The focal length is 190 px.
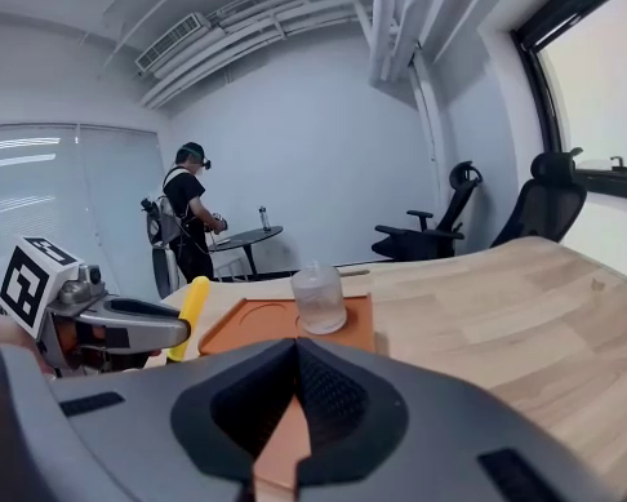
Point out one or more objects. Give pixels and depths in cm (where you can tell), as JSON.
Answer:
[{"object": "person", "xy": [190, 223]}, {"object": "container", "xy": [318, 298], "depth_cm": 23.9}]

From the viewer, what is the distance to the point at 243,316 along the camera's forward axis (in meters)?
0.320

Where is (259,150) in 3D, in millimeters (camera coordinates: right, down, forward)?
(-575, -1106, 1926)

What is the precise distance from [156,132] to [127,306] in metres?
2.848

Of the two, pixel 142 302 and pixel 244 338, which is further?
pixel 244 338

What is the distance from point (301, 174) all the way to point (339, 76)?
43.57 inches

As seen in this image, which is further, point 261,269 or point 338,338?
point 261,269

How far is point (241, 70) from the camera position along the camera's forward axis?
164.3cm

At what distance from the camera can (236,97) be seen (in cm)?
175.8

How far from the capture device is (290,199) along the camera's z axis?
6.739 feet

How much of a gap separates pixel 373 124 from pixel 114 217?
2785 mm

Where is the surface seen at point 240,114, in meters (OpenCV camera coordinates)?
(-0.802, -1.552, 1.819)

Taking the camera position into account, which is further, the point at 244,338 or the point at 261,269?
the point at 261,269

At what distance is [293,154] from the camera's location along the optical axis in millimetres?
1887

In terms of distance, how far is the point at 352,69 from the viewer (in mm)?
1499

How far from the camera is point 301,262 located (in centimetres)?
230.0

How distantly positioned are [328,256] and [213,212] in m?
1.543

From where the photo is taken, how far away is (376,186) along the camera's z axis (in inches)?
73.01
